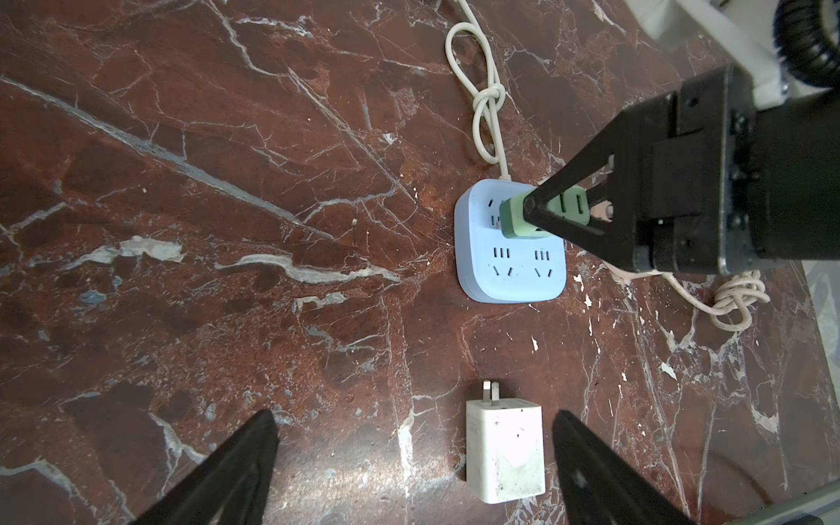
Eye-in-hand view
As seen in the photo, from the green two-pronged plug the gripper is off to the left.
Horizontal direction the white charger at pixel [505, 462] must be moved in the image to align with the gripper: left.
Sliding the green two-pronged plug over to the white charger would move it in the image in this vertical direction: down.
